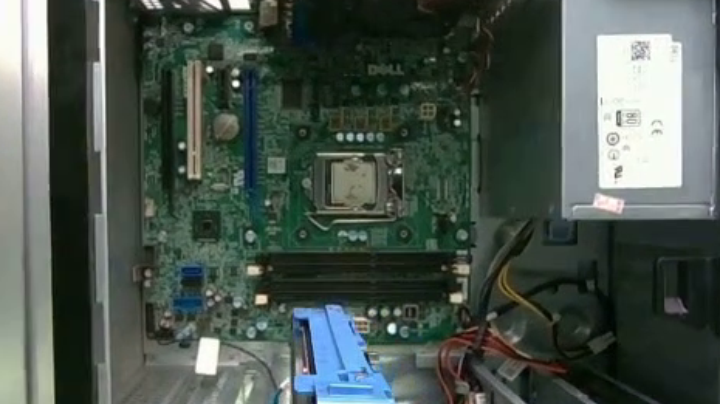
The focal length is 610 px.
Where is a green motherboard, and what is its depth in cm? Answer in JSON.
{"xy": [308, 166], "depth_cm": 45.7}
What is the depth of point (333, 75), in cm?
45.4
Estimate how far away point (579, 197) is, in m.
0.312
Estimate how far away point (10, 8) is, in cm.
47.7
